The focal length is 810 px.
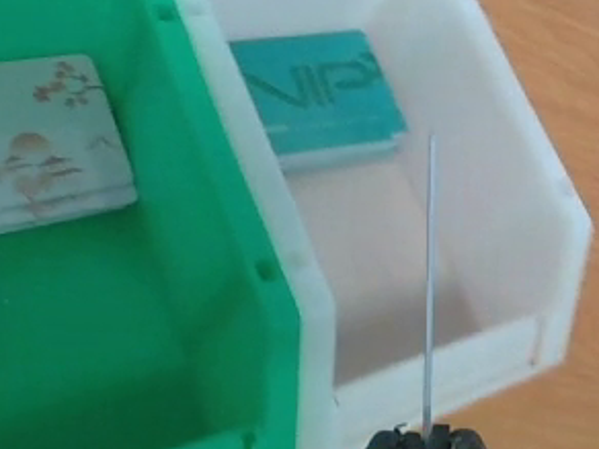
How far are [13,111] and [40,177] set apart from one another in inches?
1.00

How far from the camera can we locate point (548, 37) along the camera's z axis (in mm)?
435

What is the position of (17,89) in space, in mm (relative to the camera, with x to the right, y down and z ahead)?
(-95, -47, 290)

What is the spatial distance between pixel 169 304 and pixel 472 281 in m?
0.126

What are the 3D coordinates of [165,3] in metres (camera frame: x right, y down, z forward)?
(-0.041, -0.070, 0.258)

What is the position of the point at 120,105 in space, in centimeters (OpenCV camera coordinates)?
(-6.3, -4.3, 30.0)

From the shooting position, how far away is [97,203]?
28.6 cm

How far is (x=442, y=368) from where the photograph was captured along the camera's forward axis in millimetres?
280

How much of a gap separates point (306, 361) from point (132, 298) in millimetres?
84

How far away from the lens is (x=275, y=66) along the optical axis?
0.334 metres

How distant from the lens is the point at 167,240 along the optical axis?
28.4 centimetres

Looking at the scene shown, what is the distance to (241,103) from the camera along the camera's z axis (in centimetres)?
25.2

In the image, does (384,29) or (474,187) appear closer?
(474,187)

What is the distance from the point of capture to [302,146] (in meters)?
0.323

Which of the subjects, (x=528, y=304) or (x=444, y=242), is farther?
(x=444, y=242)

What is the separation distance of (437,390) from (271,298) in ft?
0.288

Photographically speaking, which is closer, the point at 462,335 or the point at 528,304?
the point at 528,304

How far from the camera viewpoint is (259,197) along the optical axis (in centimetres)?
24.0

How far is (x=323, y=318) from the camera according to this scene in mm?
230

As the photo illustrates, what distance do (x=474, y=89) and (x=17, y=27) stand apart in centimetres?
16.6

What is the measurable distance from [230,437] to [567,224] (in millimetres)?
138
